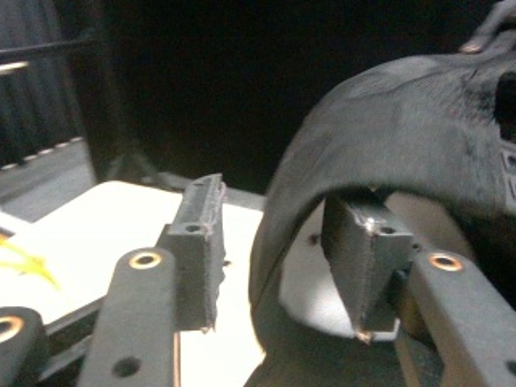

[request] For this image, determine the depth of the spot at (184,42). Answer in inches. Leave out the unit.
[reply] 50.5
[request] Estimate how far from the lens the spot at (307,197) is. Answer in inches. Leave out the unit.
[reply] 3.7
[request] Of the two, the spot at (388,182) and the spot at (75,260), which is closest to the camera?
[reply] spot at (388,182)
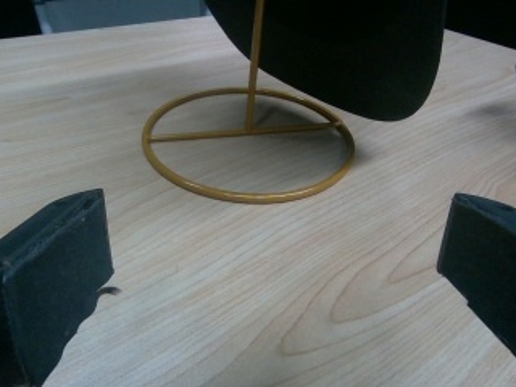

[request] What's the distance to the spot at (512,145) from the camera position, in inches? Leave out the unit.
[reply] 11.5
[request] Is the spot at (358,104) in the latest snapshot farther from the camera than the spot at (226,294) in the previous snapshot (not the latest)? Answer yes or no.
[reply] no
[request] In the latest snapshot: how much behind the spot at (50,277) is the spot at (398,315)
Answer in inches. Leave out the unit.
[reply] 3.8
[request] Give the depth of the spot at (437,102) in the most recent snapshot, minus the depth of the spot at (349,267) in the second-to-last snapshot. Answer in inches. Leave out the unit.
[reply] 10.4
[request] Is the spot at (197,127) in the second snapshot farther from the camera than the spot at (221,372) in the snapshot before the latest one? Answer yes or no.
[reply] no
